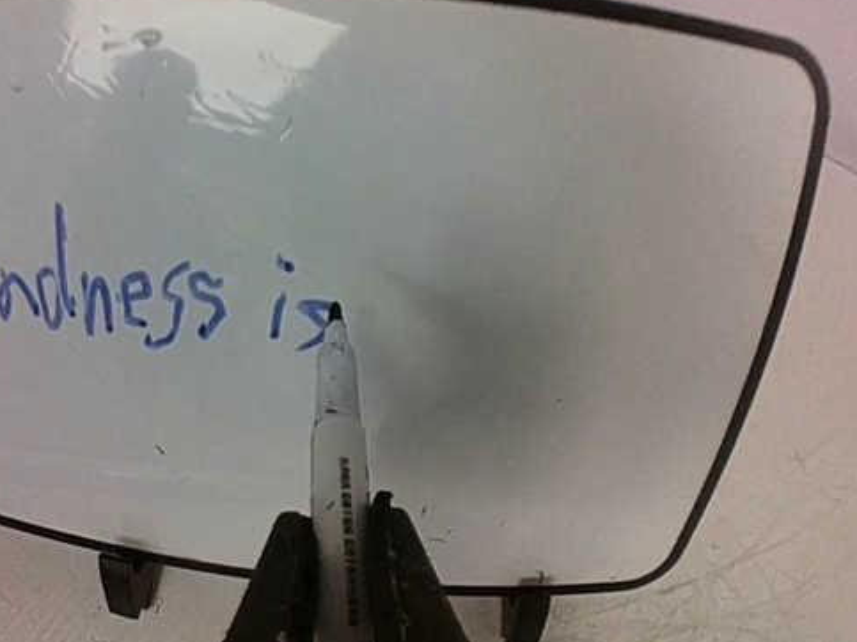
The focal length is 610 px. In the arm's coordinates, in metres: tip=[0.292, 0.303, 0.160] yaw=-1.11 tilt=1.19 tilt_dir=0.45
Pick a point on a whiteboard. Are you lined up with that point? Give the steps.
Whiteboard: pixel (545, 247)
Where the gripper would land, going straight down: (351, 538)
Offset right in the image ≈ 0.053 m
Offset up in the image ≈ 0.077 m
Image right, in the arm's axes = (cos(yaw), sin(yaw)) = (cos(-1.11), sin(-1.11)) = (0.445, -0.896)
Image up, in the arm's axes = (-sin(yaw), cos(yaw)) = (0.896, 0.445)
Move = offset right · image right + offset up · image up = 0.053 · (0.445, -0.896) + 0.077 · (0.896, 0.445) = (0.093, -0.013) m
Target = tip + move = (0.292, 0.303) + (0.093, -0.013) = (0.385, 0.290) m
Distance to move = √(0.093² + (-0.013)²) = 0.094 m
Lined up (within 0.02 m)? 0.094 ≥ 0.02, so no
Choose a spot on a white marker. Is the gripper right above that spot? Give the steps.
White marker: pixel (334, 442)
Where the gripper would land, going straight down: (351, 538)
Offset right in the image ≈ -0.003 m
Offset up in the image ≈ 0.016 m
Image right, in the arm's axes = (cos(yaw), sin(yaw)) = (cos(-1.11), sin(-1.11)) = (0.445, -0.896)
Image up, in the arm's axes = (-sin(yaw), cos(yaw)) = (0.896, 0.445)
Move = offset right · image right + offset up · image up = -0.003 · (0.445, -0.896) + 0.016 · (0.896, 0.445) = (0.013, 0.010) m
Target = tip + move = (0.292, 0.303) + (0.013, 0.010) = (0.305, 0.313) m
Distance to move = √(0.013² + 0.010²) = 0.016 m
Lined up (within 0.02 m)? 0.016 < 0.02, so yes
